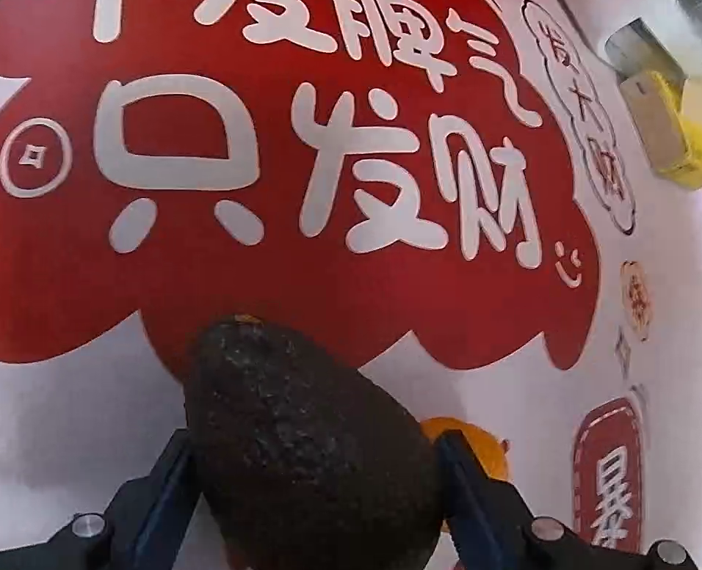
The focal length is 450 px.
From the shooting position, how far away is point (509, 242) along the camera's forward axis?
8.27 inches

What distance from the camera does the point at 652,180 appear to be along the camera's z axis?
1.164 ft

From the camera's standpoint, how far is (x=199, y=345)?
4.12 inches

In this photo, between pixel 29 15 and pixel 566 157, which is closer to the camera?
pixel 29 15

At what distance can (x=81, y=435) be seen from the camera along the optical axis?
0.105 meters

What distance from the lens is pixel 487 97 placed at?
0.235 meters

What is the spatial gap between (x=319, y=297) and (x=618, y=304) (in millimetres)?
214

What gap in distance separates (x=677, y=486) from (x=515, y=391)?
9.82 inches

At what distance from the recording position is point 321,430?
0.089 metres

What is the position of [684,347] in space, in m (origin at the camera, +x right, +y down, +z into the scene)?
(0.297, 0.046, 0.318)

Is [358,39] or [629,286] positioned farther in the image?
[629,286]

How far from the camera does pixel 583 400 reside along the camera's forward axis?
21.7 centimetres

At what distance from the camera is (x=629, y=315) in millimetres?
265

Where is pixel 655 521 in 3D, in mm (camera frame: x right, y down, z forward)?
(237, 169, 249)

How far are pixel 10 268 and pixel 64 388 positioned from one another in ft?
0.130

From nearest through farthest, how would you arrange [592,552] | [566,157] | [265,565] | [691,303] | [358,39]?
1. [592,552]
2. [265,565]
3. [358,39]
4. [566,157]
5. [691,303]

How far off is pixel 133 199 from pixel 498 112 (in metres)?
0.201

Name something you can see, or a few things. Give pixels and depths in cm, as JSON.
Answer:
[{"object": "dark avocado", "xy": [306, 466], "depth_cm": 8.5}]
